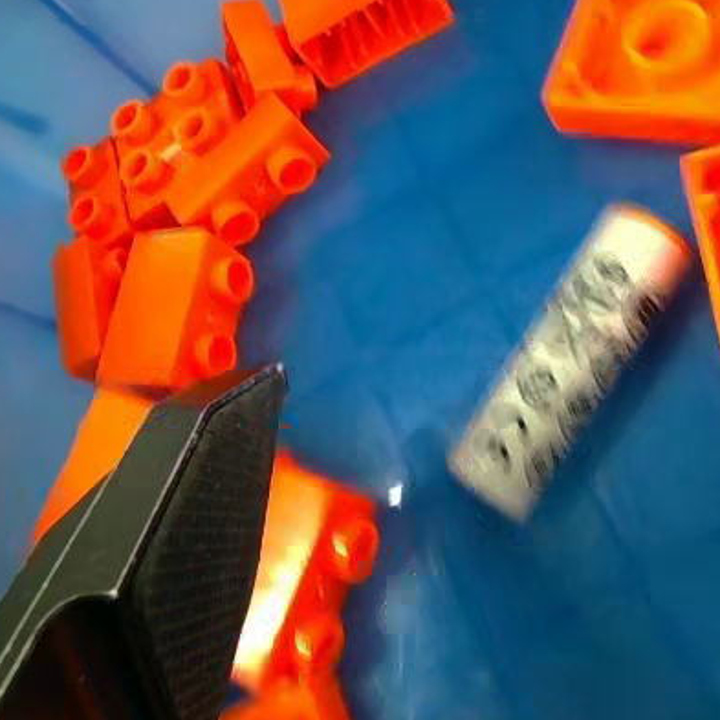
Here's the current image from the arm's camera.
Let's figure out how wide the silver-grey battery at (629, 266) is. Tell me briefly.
The silver-grey battery at (629, 266) measures 1.5 centimeters across.
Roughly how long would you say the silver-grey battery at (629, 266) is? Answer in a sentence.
The length of the silver-grey battery at (629, 266) is about 5.0 centimeters.
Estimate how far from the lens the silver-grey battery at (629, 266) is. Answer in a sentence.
The picture puts the silver-grey battery at (629, 266) at a depth of 10.9 centimeters.
